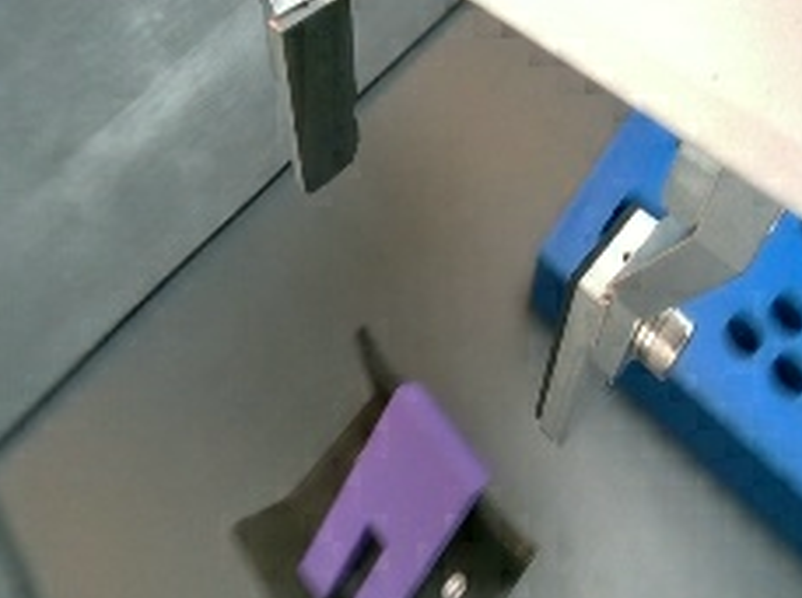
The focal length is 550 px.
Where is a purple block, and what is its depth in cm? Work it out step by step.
Location: (415, 480)
Edge pixels: (341, 494), (435, 555)
Size in the image = sqrt((435 - 341)^2 + (555 - 494)^2) = 112 px
Actual size ≈ 5.5 cm
Distance from the camera = focal length * actual size / size in the image = 550 * 5.5 / 112 = 27.0 cm
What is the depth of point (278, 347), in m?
0.365
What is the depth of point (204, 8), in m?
0.365
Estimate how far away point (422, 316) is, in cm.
36.2
